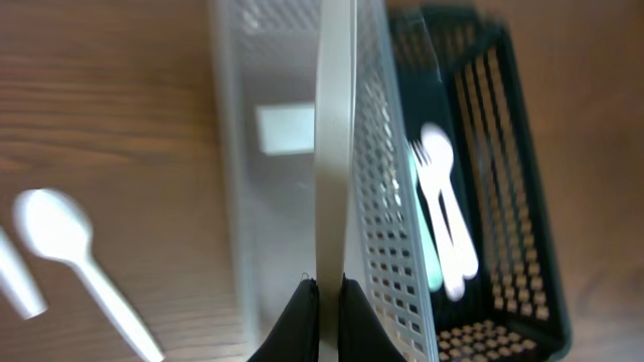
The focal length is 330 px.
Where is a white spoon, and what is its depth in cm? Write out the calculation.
Location: (437, 145)
Edges: (430, 123), (476, 273)
Size in the image = √((476 - 430)² + (273 - 123)²) = 157 px
Real size ≈ 16.1 cm
Distance = focal length × real size / size in the image = 330 × 16.1 / 157 = 33.8 cm
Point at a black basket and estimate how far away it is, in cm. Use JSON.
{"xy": [504, 325], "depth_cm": 30.6}
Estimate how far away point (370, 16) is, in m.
0.252
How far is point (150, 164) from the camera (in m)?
0.277
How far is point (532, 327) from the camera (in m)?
0.283
